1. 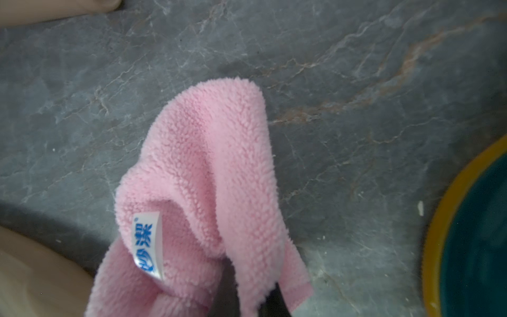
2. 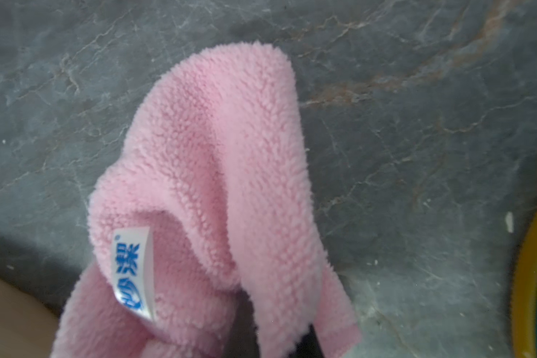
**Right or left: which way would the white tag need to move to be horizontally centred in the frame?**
right

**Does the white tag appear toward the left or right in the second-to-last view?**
left

